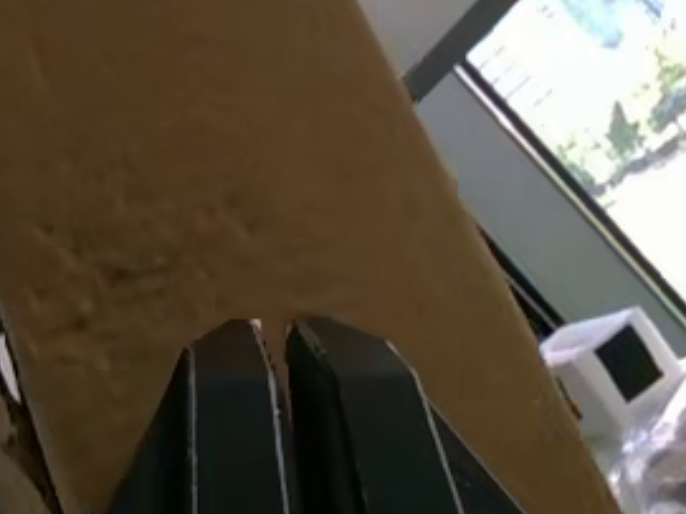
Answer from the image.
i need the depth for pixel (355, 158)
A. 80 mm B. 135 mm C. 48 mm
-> B
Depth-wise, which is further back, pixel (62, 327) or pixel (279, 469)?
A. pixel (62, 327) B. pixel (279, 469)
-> A
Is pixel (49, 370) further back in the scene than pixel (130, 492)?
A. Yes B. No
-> A
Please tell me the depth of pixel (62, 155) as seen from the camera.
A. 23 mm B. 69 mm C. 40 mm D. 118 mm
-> D
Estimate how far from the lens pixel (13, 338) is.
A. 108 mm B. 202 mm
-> A
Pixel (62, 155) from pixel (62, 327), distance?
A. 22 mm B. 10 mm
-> A
